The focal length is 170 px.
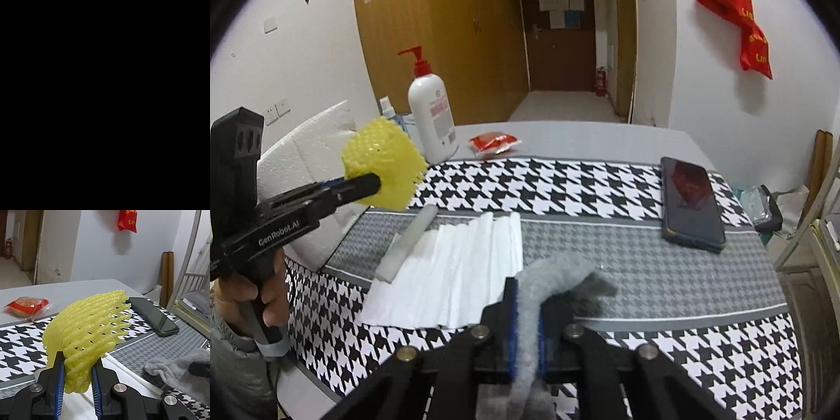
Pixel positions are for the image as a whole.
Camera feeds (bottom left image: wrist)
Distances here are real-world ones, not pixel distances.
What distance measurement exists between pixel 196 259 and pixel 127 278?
1089 mm

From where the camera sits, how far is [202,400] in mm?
169

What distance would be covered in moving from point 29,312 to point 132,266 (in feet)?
5.484

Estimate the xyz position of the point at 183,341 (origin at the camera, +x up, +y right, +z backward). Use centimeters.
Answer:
(-6.3, 19.5, -37.4)

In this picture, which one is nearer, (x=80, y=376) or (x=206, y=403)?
(x=80, y=376)

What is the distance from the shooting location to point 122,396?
7.5 centimetres

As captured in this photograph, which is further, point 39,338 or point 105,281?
point 105,281

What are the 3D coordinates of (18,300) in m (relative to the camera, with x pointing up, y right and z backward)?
(0.031, -0.175, -0.306)

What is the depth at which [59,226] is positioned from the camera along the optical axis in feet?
4.520

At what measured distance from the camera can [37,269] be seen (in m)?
1.956

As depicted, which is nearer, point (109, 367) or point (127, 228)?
point (109, 367)

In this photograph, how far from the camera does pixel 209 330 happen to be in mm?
1174

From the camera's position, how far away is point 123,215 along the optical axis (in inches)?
50.80

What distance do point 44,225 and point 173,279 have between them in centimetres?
188.8

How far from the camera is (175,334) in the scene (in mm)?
388

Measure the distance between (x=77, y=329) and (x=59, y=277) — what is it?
60.91 inches

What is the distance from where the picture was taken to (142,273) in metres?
1.992

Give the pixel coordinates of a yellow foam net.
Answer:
(89, 325)
